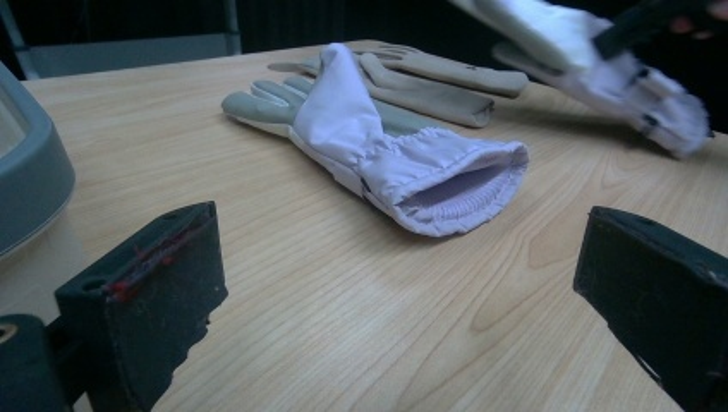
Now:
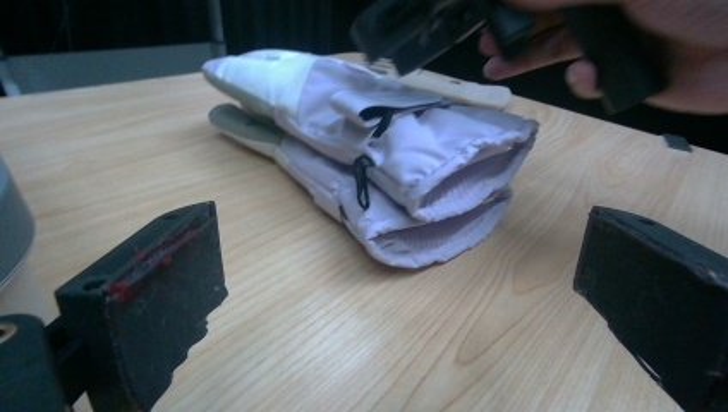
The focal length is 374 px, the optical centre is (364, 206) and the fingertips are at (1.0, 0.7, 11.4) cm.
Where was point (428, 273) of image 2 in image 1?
[447, 244]
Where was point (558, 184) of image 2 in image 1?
[575, 166]
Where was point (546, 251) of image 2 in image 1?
[562, 229]
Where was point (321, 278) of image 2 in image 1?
[340, 249]
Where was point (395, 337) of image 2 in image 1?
[411, 305]
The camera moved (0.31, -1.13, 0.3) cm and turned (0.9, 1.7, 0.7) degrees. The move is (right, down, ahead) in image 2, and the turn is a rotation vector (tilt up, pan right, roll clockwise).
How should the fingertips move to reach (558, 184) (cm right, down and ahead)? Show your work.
In image 1: (575, 166)
Lens distortion: small
With the camera's turn undone = (575, 166) rotated by (-0.9, -1.7, -0.7) degrees = (560, 170)
Parallax in y = 170 - 184 = -14 px
Pixels from centre = 170 - 206 = -36 px
Depth = (focal length * move down - pixels from centre * move ahead) / parallax = (374 * (-1.13) - (-36) * 0.3) / (-14) = (-422.62 - (-10.8)) / (-14) = -411.82 / (-14) = 29.4 cm
Right of the camera ≈ 15.4 cm
Down from the camera ≈ -1.7 cm
Offset = (right, down, depth) - fingertips = (15.4, -1.7, 29.4) - (1.0, 0.7, 11.4) = (14.4, -2.4, 18.0) cm
If I closed now, would that point be between the fingertips? no
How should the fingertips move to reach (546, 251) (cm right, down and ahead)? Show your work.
In image 1: (562, 229)
Lens distortion: small
With the camera's turn undone = (562, 229) rotated by (-0.9, -1.7, -0.7) degrees = (548, 232)
Parallax in y = 232 - 251 = -19 px
Pixels from centre = 232 - 206 = 26 px
Depth = (focal length * move down - pixels from centre * move ahead) / parallax = (374 * (-1.13) - 26 * 0.3) / (-19) = (-422.62 - 7.8) / (-19) = -430.42 / (-19) = 22.7 cm
Right of the camera ≈ 11.2 cm
Down from the camera ≈ 2.8 cm
Offset = (right, down, depth) - fingertips = (11.2, 2.8, 22.7) - (1.0, 0.7, 11.4) = (10.2, 2.1, 11.3) cm
If I closed now, would that point be between the fingertips? no
